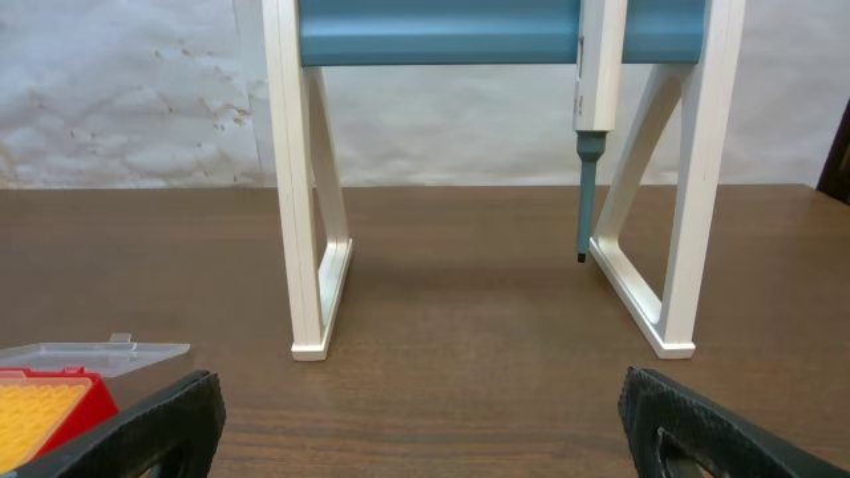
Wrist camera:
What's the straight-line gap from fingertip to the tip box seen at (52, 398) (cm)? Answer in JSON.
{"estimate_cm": 25.2}

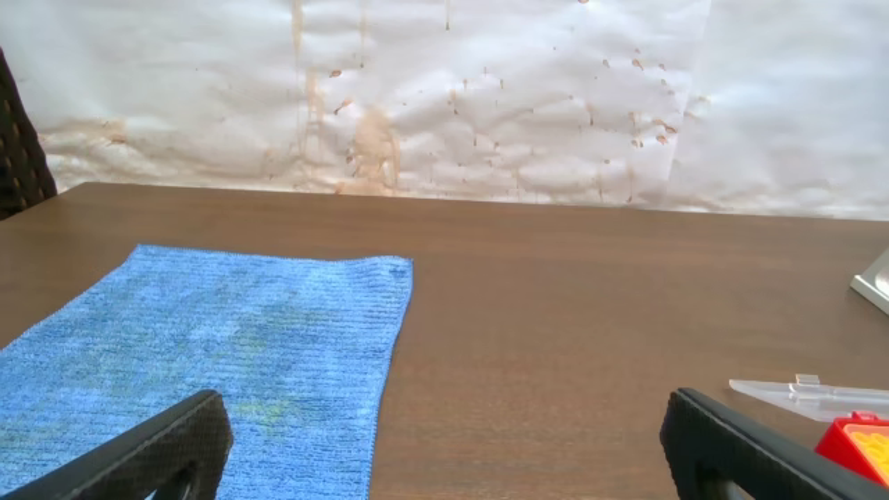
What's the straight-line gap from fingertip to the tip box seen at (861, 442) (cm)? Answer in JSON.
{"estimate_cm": 25.8}

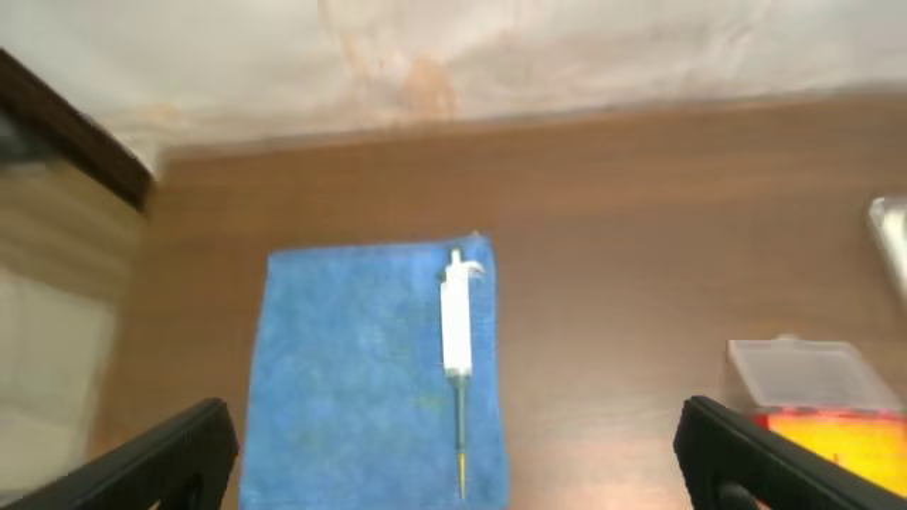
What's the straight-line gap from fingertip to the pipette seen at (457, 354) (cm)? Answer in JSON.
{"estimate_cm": 41.1}

